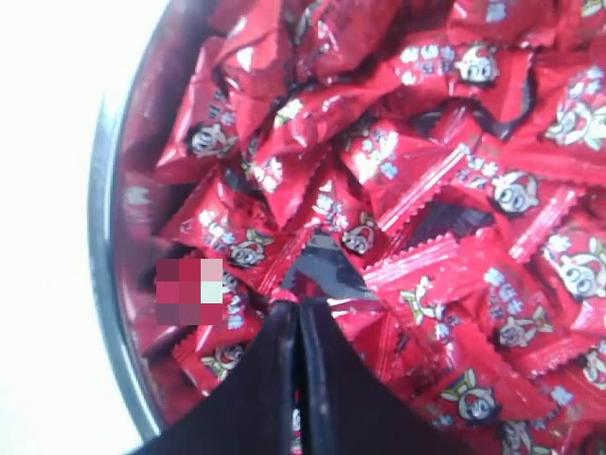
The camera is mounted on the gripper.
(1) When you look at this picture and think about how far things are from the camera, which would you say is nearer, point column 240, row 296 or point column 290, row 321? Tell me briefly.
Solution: Point column 290, row 321.
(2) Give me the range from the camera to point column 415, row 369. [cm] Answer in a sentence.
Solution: It's about 13.3 centimeters away.
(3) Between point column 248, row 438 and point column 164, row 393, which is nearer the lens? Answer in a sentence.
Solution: Point column 248, row 438 is in front.
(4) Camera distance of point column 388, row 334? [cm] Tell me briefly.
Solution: Estimated at 13.7 centimeters.
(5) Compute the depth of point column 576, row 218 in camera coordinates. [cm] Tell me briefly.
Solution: About 11.8 centimeters.
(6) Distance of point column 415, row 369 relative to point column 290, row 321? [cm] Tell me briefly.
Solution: Straight line: 5.2 centimeters.
